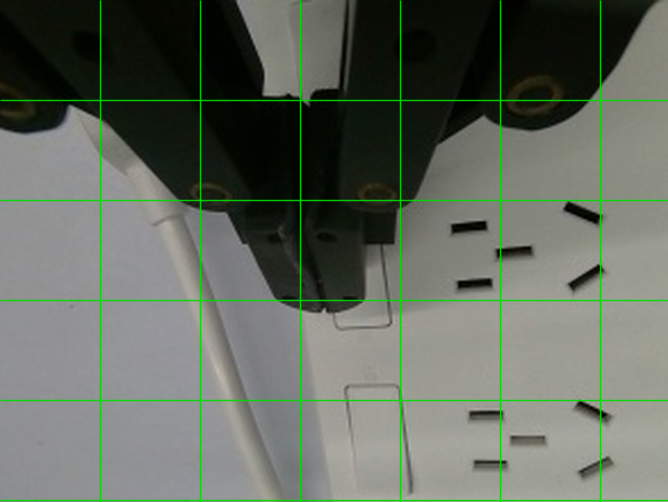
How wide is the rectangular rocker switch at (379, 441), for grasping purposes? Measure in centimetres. 1.3
